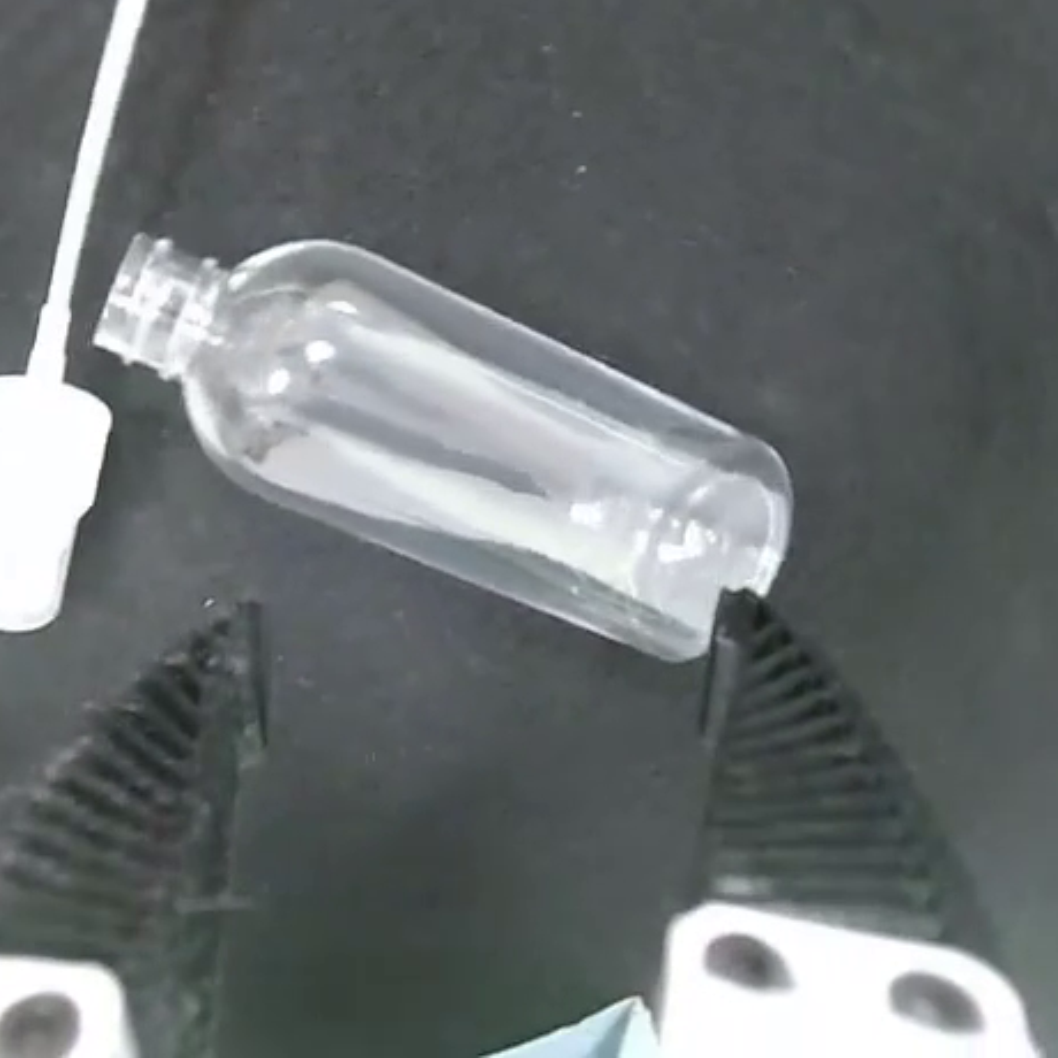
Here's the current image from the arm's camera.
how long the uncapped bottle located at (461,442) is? It's 140 millimeters long.
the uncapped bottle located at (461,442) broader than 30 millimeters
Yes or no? yes
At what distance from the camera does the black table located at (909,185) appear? Somewhere near 187 millimeters.
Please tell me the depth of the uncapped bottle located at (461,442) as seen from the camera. 193 millimeters or so.
